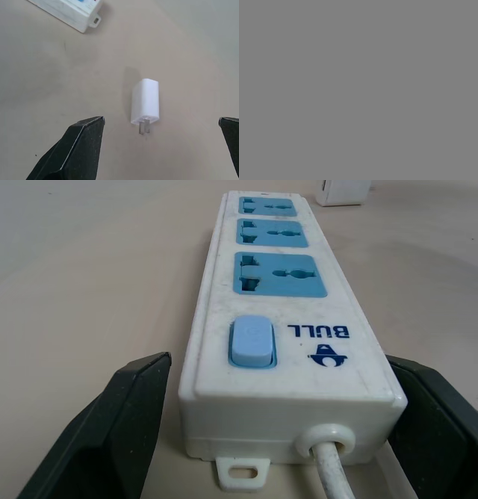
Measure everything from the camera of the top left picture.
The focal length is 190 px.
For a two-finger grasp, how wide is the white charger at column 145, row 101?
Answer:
~3.4 cm
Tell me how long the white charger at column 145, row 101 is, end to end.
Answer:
~6.3 cm
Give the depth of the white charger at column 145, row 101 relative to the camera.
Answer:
~21.3 cm
